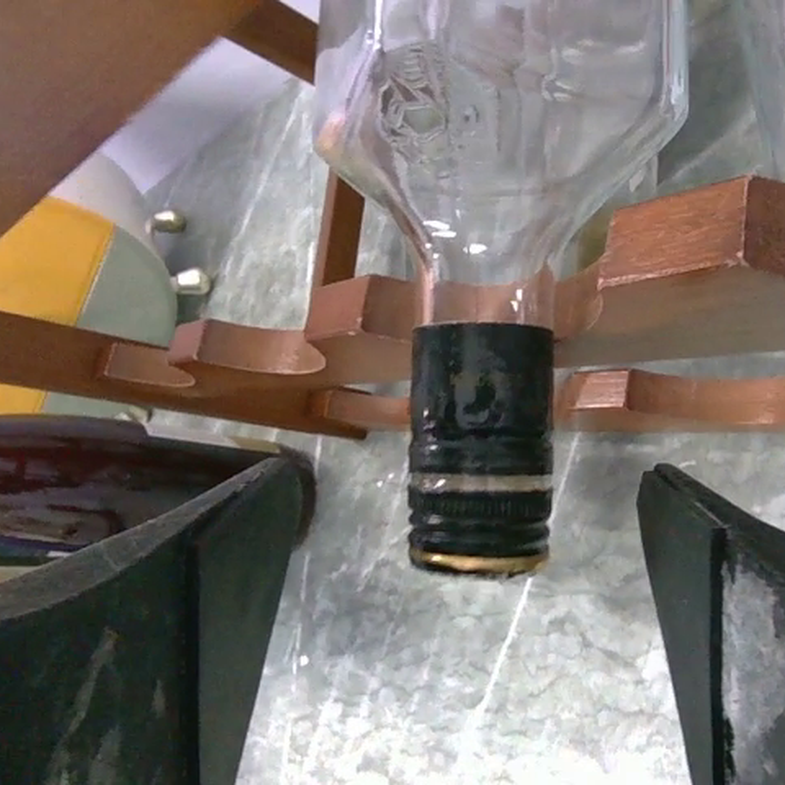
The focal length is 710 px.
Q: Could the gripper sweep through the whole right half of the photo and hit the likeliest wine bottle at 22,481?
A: no
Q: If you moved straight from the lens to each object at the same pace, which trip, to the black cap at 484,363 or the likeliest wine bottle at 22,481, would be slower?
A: the likeliest wine bottle
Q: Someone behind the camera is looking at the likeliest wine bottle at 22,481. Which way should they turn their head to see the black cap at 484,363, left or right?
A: right
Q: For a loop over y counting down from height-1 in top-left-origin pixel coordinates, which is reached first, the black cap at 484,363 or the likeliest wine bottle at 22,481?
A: the likeliest wine bottle
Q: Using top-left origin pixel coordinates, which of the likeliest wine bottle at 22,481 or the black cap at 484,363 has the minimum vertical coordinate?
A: the black cap
